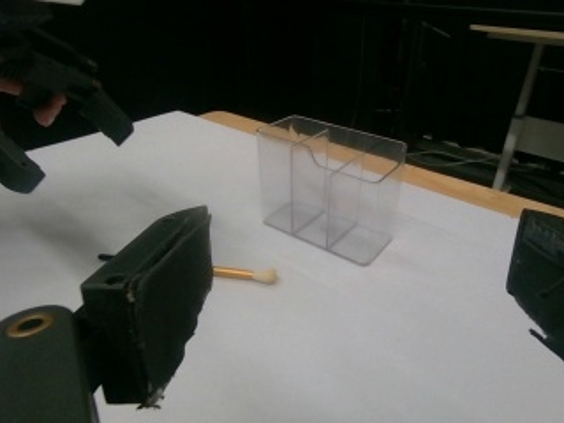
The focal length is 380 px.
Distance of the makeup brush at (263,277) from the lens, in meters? 0.326m
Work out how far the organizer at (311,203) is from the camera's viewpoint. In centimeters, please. 35.1cm
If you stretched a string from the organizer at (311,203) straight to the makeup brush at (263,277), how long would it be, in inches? 3.1in
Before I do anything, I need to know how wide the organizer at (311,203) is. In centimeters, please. 13.2cm
